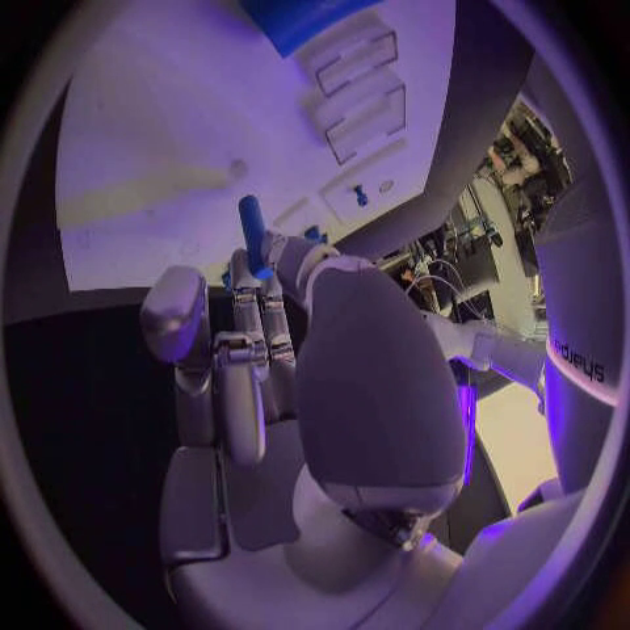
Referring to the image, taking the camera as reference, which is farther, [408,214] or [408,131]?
[408,214]

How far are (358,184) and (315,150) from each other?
80mm

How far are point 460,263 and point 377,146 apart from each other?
1580mm

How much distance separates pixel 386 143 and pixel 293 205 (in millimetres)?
117

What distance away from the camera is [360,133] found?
0.359 ft

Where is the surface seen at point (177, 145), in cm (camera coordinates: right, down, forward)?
(-8.4, -8.6, 7.3)

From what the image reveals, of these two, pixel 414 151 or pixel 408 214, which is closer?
pixel 414 151

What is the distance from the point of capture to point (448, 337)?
14.50 inches

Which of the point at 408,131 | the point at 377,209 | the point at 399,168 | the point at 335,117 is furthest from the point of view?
the point at 377,209

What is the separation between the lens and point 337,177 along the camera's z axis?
170 millimetres

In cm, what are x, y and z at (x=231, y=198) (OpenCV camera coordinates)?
(-7.3, -8.5, 14.0)

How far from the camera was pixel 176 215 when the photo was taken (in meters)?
0.121

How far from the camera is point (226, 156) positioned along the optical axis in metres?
0.101

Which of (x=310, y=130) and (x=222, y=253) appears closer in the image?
(x=310, y=130)

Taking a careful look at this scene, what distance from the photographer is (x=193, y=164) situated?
3.60 inches

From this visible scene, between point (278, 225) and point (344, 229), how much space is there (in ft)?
0.439

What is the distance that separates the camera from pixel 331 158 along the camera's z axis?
14.4 cm

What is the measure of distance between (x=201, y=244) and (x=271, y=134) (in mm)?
129

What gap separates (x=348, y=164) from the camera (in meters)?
0.155

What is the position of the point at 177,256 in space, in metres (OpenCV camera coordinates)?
(-0.156, -0.054, 0.169)

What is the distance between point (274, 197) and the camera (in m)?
0.166

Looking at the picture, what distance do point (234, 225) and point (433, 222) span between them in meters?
0.612

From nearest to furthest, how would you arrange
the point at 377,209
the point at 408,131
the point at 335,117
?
the point at 335,117 < the point at 408,131 < the point at 377,209
